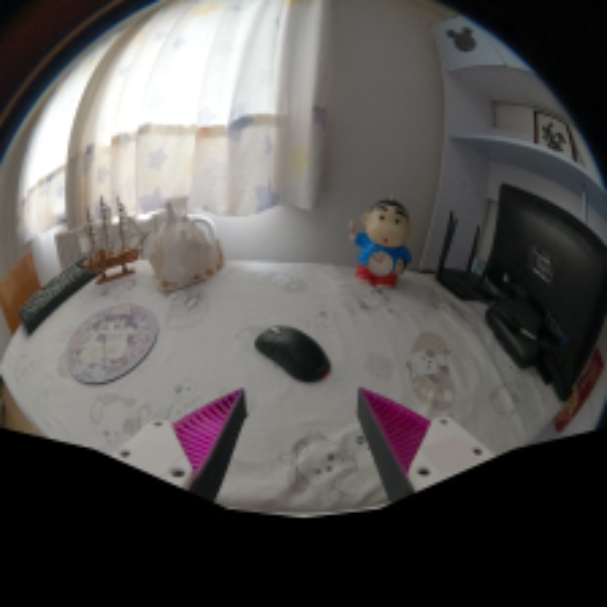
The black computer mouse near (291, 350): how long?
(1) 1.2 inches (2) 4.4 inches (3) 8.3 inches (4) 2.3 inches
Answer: (2)
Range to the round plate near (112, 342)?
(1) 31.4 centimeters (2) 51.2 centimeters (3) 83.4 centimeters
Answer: (1)
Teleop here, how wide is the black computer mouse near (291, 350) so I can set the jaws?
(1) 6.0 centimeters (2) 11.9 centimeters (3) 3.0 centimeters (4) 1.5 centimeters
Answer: (1)
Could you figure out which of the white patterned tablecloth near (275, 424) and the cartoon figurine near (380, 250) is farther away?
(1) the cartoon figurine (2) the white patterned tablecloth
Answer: (1)
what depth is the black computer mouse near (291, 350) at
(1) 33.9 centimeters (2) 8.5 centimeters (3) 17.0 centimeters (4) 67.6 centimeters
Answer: (1)
